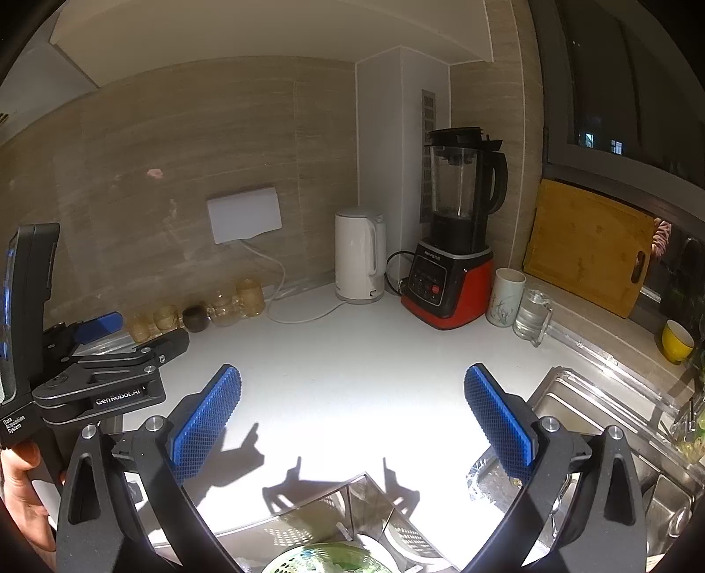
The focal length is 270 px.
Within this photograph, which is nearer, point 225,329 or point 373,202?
point 225,329

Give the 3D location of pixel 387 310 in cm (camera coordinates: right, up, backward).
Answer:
(9.3, -5.3, -73.3)

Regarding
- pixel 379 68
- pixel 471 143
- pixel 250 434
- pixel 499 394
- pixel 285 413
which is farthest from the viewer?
pixel 379 68

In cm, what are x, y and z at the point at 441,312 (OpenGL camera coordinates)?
(21.1, -5.3, -62.3)

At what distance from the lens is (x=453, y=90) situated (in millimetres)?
594

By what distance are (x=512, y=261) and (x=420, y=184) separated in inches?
13.20

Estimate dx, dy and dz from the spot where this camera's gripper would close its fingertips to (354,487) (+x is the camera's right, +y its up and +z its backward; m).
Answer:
(0.001, -0.251, -0.193)

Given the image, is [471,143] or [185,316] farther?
[185,316]

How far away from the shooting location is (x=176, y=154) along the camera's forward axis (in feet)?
1.611

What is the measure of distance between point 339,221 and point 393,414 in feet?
1.580

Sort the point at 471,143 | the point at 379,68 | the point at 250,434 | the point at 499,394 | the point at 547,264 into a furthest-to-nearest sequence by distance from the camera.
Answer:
1. the point at 547,264
2. the point at 379,68
3. the point at 471,143
4. the point at 250,434
5. the point at 499,394

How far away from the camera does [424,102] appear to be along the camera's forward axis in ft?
1.911

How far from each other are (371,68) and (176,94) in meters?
0.528

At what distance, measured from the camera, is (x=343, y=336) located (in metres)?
0.640

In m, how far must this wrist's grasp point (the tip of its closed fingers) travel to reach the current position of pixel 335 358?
0.455

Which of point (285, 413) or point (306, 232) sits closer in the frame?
point (285, 413)

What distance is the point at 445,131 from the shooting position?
48.9cm

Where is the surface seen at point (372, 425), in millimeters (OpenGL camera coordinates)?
(34, -227, -418)

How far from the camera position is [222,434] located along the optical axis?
0.386m

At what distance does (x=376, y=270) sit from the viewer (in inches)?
26.43

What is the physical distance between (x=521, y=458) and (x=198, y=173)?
73.1 centimetres

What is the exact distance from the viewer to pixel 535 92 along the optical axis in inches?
17.80

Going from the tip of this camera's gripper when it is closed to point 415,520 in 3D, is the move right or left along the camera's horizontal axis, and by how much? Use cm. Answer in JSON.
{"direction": "right", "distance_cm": 8.4}

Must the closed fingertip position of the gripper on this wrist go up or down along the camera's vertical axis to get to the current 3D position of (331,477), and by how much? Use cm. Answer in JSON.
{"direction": "down", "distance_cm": 23.9}

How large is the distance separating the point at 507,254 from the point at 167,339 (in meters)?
0.749

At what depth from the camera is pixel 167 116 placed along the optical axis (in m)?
0.433

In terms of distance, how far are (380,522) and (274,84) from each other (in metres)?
0.963
